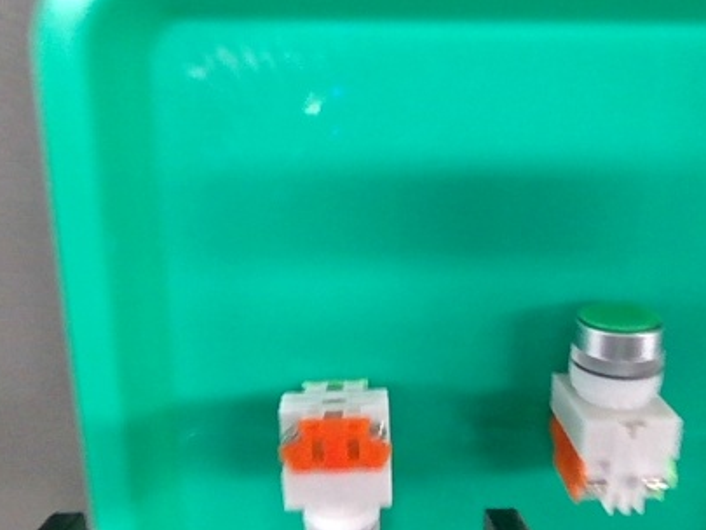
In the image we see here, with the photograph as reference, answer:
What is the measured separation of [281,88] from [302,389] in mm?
105

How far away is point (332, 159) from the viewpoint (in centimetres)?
22.1

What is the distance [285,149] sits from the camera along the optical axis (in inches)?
8.66

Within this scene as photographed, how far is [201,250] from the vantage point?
0.751ft

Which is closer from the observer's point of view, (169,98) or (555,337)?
(169,98)

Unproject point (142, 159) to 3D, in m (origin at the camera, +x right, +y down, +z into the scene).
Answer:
(-0.067, -0.033, 0.214)

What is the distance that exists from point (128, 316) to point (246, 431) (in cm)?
6.6

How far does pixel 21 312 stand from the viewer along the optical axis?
236 mm

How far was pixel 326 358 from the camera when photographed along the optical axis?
0.241 meters

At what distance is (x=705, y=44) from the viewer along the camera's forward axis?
0.212 meters

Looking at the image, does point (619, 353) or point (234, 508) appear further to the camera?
point (234, 508)

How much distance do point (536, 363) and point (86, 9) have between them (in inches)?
7.18

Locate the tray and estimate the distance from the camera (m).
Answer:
[429,103], 0.217 m

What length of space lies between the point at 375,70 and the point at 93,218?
3.82 inches

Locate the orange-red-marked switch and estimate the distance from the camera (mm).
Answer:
[337, 468], 220 mm

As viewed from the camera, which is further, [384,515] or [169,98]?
[384,515]

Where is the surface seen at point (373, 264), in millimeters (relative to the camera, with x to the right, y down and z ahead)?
(7, 0, 231)

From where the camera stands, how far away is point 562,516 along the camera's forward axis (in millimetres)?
260

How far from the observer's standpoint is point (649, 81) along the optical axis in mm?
215
